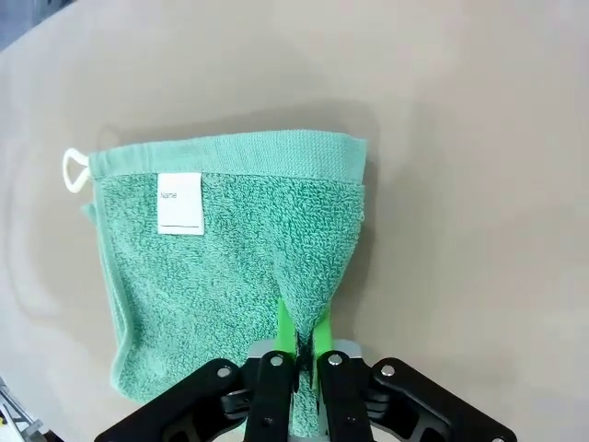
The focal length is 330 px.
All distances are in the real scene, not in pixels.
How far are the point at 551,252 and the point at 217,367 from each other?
6.15 inches

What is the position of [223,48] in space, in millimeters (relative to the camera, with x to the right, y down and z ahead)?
(-39, -97, 158)

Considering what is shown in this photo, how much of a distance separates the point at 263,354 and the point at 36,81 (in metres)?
0.312

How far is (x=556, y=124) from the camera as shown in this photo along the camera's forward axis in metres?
0.115

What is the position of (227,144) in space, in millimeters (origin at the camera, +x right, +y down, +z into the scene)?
(-28, -35, 133)

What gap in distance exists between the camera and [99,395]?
29.6 centimetres

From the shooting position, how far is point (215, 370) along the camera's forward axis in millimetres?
99

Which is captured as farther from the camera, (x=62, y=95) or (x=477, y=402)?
(x=62, y=95)

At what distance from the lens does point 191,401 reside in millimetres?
85

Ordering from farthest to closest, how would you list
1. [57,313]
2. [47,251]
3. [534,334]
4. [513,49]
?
[57,313] → [47,251] → [534,334] → [513,49]

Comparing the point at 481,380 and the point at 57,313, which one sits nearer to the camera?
the point at 481,380

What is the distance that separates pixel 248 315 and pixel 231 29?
0.483 feet

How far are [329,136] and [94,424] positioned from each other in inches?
18.24

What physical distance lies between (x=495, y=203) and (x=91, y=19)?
292mm

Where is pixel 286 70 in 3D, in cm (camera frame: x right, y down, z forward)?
(-0.5, -7.8, 15.1)

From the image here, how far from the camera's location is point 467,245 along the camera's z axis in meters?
0.144

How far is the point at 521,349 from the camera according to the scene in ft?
0.472

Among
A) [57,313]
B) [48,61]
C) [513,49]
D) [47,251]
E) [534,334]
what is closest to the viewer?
[513,49]

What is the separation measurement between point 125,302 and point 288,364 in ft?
0.389

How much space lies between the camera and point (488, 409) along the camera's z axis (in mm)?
157

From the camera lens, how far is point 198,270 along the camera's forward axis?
152 millimetres

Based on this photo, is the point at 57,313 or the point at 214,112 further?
the point at 57,313

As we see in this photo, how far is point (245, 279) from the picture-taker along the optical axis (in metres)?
0.145
